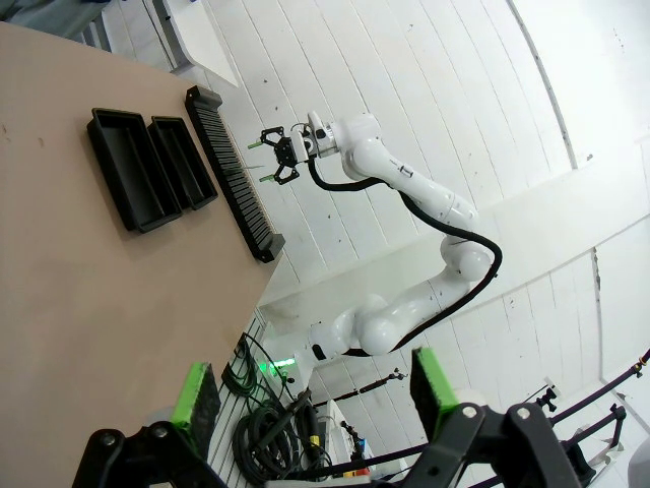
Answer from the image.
Is pixel (318, 419) farther from the camera than pixel (333, 285)? Write 1 for yes and 0 for no.
Answer: 0
Is pixel (580, 376) farther from the camera than pixel (543, 165)? Write 1 for yes and 0 for no.
Answer: 1
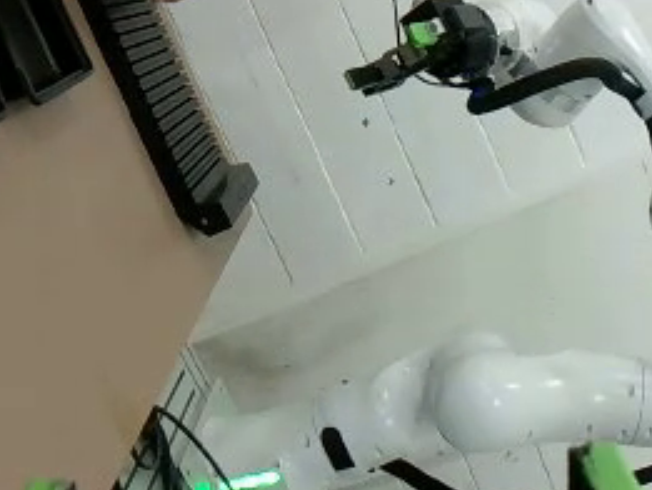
Is pixel (228, 131) farther from the camera than pixel (525, 41)? Write 1 for yes and 0 for no.
Answer: 1
Is pixel (278, 186) farther from the camera than pixel (203, 486)? Write 1 for yes and 0 for no.
Answer: 1
